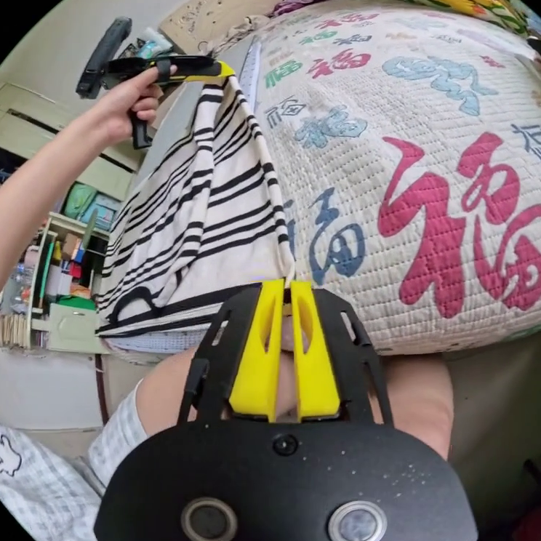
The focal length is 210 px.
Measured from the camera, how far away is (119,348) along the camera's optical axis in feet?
1.57

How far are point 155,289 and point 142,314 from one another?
7.7 centimetres

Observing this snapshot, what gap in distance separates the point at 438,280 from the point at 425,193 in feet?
0.28

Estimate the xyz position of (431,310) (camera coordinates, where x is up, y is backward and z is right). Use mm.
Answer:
(-34, -153, 148)

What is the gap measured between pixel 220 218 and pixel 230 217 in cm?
1.6

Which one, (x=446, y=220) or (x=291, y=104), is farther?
(x=291, y=104)

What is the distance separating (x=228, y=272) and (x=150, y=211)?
30.1 centimetres

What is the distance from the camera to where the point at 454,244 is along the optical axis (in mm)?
140

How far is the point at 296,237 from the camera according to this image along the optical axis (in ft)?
0.77

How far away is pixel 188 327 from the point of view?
26.8cm

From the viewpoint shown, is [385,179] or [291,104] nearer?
[385,179]

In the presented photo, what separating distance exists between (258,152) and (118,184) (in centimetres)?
299.1

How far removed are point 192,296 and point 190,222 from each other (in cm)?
10.3

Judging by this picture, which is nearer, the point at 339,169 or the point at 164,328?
the point at 339,169

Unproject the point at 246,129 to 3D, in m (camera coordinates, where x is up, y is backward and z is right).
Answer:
(0.241, -0.313, -0.045)

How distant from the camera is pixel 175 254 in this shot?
294 millimetres

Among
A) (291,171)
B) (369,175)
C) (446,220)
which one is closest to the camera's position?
(446,220)

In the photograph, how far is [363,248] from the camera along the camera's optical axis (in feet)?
0.62

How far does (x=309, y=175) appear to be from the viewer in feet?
0.79

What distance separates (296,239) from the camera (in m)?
0.23

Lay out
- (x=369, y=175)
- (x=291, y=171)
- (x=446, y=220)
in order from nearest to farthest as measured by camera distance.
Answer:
(x=446, y=220), (x=369, y=175), (x=291, y=171)

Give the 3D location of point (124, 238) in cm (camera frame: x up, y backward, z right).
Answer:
(8.9, -47.6, -38.4)

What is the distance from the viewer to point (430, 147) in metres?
0.17
